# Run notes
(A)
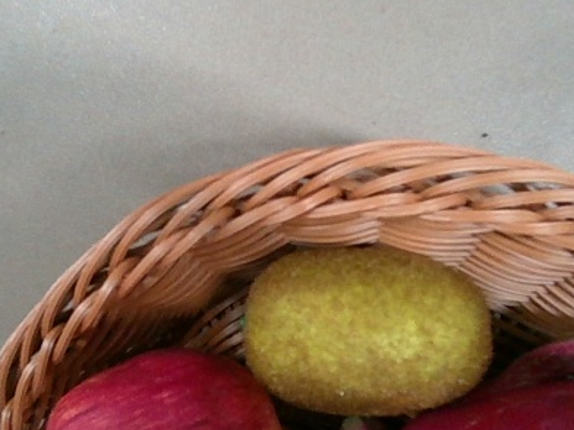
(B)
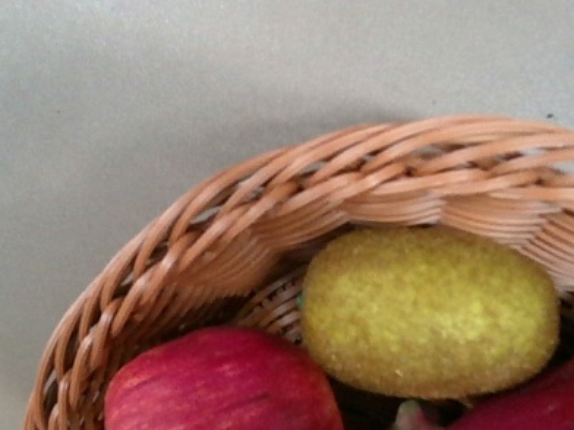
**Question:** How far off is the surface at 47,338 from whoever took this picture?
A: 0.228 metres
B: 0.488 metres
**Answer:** A

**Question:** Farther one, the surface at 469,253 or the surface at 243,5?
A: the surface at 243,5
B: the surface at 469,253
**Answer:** A

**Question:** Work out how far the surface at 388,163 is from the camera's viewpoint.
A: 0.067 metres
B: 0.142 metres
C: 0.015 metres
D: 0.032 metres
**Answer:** B

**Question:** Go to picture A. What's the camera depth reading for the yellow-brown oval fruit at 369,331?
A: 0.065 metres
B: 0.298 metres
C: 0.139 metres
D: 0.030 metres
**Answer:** C

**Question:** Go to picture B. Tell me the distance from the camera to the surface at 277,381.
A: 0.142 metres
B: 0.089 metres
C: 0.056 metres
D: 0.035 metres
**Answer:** A

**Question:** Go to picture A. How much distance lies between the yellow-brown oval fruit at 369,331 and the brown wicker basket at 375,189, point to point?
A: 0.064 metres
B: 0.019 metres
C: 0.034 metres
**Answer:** C

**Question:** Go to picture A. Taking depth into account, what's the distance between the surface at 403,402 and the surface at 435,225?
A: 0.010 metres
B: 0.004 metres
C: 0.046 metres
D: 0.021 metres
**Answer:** C

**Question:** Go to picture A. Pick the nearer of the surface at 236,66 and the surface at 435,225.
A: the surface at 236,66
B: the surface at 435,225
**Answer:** B

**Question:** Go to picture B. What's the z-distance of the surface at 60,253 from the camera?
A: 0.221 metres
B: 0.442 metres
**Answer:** A

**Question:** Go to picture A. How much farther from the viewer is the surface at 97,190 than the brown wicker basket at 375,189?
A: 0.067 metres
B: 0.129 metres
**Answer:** A

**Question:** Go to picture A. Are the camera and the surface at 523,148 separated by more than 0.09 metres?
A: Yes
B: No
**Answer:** A

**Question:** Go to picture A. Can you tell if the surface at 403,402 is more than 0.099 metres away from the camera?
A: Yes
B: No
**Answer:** A

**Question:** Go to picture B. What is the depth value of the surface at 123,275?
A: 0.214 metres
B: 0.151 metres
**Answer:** B

